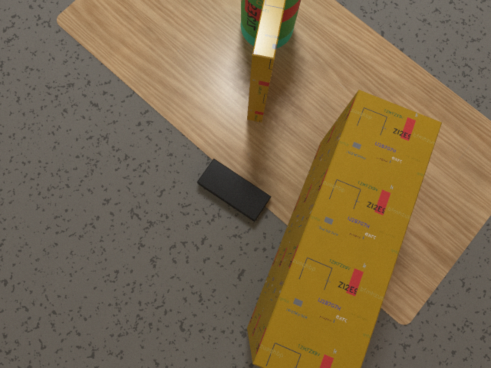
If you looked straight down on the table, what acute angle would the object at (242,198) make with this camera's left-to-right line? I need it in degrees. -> 34 deg
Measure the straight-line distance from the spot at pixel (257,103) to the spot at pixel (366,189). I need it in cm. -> 13.7 cm
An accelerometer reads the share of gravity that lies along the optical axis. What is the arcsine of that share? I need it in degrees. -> 79 deg
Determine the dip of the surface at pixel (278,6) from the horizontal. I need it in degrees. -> 1 deg
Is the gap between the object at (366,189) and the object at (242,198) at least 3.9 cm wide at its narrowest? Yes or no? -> no
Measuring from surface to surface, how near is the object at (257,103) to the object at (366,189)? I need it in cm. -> 6.2 cm
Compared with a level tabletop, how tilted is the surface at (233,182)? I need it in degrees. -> 0 deg
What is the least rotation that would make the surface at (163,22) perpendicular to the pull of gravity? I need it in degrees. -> 0 deg
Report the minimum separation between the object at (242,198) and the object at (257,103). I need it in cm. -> 5.4 cm
